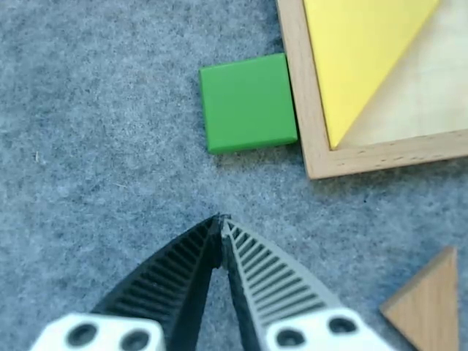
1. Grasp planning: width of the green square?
About 3.3 cm.
